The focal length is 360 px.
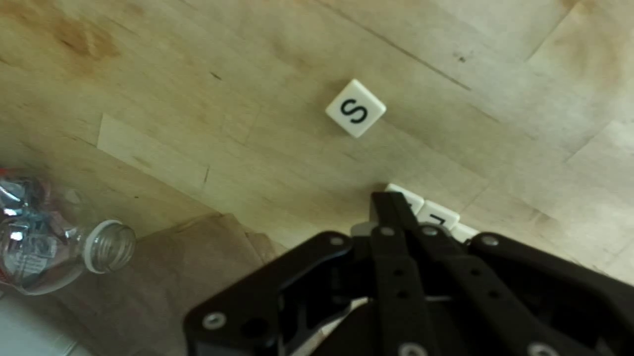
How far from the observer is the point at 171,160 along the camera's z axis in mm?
189

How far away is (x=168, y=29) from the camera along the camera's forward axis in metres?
0.153

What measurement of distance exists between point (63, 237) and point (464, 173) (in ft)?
0.651

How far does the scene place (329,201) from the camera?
0.603ft

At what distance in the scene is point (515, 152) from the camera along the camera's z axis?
152mm

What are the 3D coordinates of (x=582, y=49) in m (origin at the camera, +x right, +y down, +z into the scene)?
(0.093, -0.046, 0.129)

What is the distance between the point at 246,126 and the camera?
0.559 ft

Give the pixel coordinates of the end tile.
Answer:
(410,198)

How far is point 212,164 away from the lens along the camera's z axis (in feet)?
0.609

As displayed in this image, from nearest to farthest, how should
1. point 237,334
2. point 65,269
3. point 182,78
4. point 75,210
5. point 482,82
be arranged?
point 237,334 < point 482,82 < point 182,78 < point 65,269 < point 75,210

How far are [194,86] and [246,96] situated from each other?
25 mm

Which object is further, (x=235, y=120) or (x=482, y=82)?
(x=235, y=120)

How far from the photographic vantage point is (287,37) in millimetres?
145

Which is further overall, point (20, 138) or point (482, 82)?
point (20, 138)

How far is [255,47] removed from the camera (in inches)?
5.90

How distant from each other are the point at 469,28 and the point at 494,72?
0.78 inches

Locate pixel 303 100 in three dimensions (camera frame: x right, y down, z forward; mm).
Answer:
(-7, -34, 158)

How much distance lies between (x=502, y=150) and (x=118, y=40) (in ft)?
0.567
